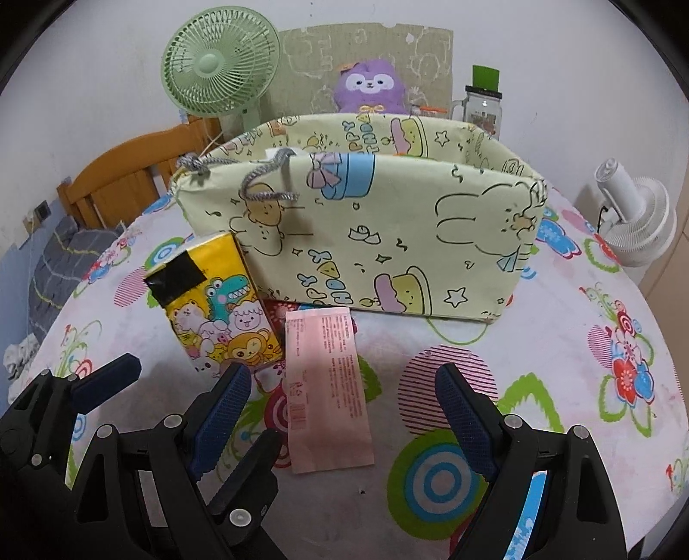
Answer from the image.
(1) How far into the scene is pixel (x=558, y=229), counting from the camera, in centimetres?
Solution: 23.3cm
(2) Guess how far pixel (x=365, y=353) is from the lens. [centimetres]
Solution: 14.9cm
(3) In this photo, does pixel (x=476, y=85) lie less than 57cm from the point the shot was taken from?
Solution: yes
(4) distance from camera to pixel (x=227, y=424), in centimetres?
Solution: 8.4cm
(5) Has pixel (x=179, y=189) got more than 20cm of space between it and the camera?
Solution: no
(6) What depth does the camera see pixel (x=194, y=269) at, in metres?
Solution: 0.110m
